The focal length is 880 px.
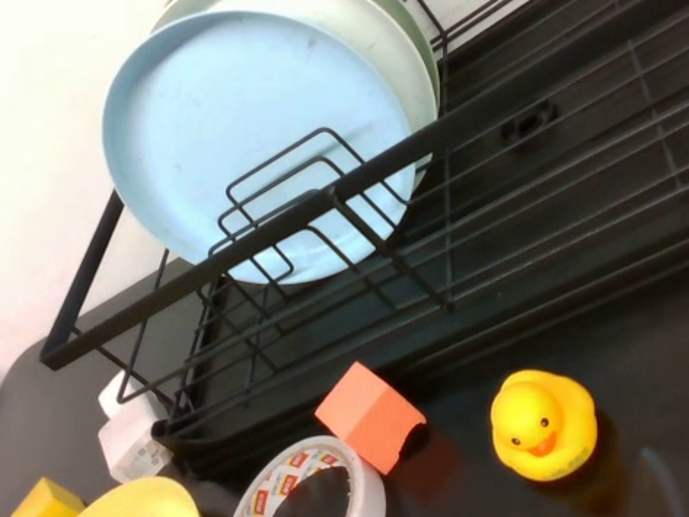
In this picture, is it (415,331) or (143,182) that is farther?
(143,182)

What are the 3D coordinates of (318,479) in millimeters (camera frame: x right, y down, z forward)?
(-3, 26, 101)

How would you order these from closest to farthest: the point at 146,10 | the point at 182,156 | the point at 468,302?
1. the point at 468,302
2. the point at 182,156
3. the point at 146,10

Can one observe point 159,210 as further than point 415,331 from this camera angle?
Yes

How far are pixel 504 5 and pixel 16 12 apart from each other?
0.38 m

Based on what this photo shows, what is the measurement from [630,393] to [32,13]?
0.54 meters

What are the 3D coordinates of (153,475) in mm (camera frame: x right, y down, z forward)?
(-127, 145, 589)

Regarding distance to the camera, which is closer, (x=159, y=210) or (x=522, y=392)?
(x=522, y=392)

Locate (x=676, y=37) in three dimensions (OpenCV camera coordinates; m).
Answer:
(0.191, -0.127, 0.515)

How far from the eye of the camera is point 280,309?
0.59m

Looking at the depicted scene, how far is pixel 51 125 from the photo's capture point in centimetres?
76.8

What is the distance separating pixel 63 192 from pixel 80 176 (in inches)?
1.10

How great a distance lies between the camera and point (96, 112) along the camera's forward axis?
754mm

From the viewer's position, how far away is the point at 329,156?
541mm

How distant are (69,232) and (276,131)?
1.254 feet

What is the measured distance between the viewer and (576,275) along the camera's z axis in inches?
17.36

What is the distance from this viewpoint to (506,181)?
53.1cm

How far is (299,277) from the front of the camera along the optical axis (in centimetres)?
58.4

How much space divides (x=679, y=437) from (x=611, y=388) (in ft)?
0.14

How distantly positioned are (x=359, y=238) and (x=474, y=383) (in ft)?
0.47

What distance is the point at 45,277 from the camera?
2.908 feet

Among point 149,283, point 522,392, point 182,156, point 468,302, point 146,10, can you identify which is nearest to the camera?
point 522,392

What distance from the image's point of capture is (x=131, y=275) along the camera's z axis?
0.88 m
